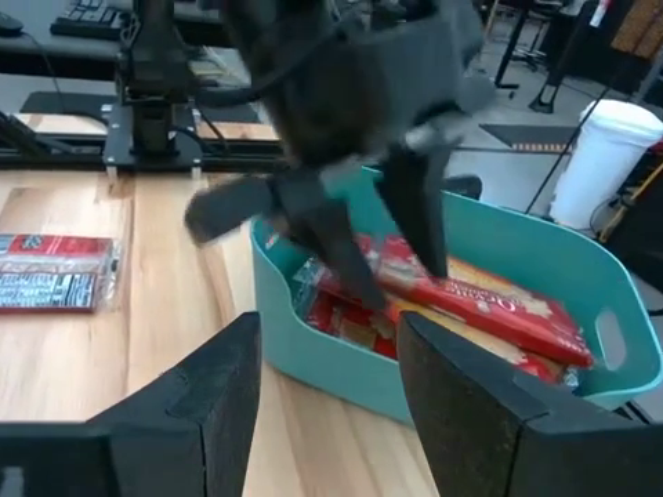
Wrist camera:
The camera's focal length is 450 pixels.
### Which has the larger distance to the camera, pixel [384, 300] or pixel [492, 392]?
That would be pixel [384, 300].

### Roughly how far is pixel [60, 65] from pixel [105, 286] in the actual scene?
Just about 60.3 centimeters.

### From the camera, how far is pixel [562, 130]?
About 394.7 centimeters from the camera.

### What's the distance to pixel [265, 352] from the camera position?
Pixel [265, 352] sits about 35.9 centimeters away.

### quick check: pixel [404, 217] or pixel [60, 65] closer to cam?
The closer one is pixel [404, 217].

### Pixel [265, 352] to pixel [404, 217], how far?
16.5 centimeters or so.

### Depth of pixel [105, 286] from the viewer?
Approximately 39.7 centimeters.

